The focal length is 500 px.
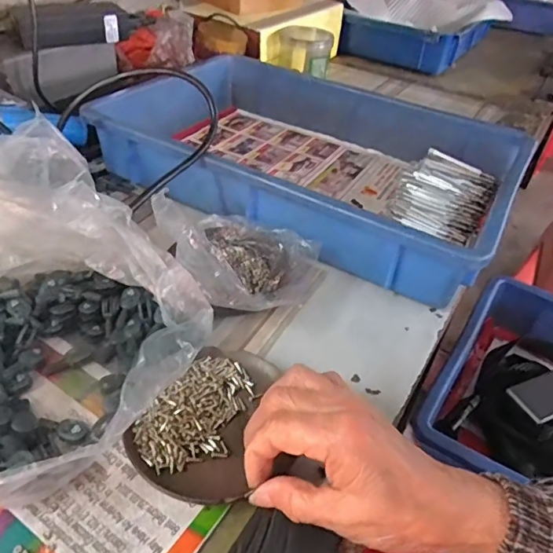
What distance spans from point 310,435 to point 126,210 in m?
0.244

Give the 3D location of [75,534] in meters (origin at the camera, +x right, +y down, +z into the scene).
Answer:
(-0.113, 0.144, 0.278)

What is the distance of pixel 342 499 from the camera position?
0.833 ft

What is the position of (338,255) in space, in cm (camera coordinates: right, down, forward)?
(5.9, -2.0, 46.7)

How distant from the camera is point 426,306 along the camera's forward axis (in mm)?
452

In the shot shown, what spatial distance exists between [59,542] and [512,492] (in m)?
0.248

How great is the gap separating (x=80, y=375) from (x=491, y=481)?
277 mm

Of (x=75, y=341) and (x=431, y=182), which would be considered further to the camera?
(x=431, y=182)

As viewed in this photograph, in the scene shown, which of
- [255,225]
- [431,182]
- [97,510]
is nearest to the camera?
[97,510]

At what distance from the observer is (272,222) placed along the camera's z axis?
47.9cm

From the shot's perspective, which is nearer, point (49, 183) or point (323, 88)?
point (49, 183)

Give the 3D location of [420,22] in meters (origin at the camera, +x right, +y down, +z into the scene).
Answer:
(0.302, -0.532, 1.041)

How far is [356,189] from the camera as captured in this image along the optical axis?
59.9 cm

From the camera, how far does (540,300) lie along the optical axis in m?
0.623

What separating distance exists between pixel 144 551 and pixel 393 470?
14.5 cm

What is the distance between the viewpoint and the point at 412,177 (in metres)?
0.586

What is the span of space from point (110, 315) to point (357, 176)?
36.4 centimetres

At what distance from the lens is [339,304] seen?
444mm

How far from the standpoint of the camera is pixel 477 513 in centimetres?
25.4

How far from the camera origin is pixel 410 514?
24.5cm

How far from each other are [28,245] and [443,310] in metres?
0.343

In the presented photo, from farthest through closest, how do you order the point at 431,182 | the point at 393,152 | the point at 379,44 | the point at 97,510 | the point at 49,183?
the point at 379,44 → the point at 393,152 → the point at 431,182 → the point at 49,183 → the point at 97,510

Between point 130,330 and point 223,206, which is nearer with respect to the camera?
point 130,330
